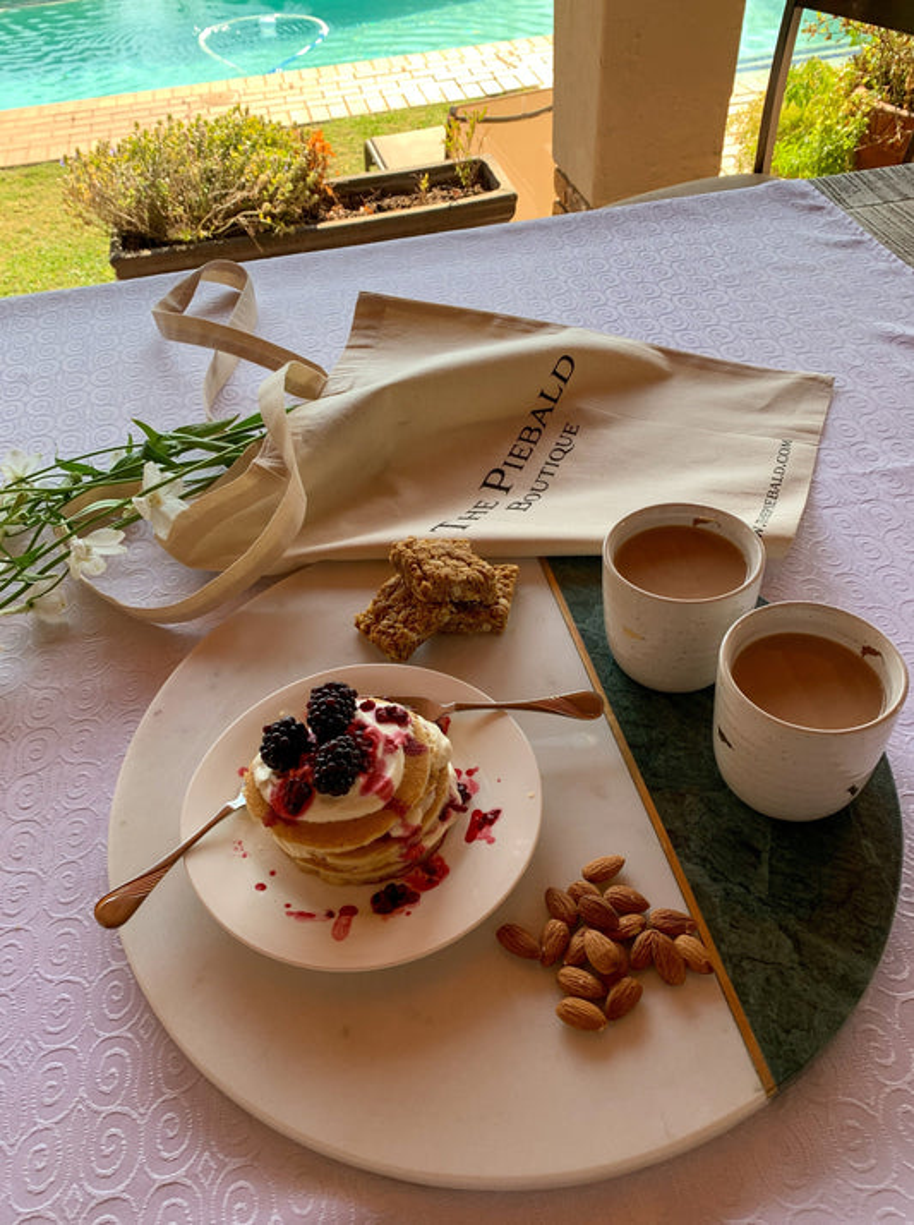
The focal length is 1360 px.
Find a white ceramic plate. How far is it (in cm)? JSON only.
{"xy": [321, 905], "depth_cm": 64.2}
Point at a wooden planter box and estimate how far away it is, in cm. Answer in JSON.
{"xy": [342, 229], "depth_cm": 205.5}
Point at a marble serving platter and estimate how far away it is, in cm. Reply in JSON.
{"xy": [474, 987], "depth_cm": 61.5}
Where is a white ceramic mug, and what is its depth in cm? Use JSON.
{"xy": [799, 702], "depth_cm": 65.5}
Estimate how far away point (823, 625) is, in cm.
67.1
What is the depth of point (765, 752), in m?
0.637
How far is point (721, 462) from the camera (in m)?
0.878
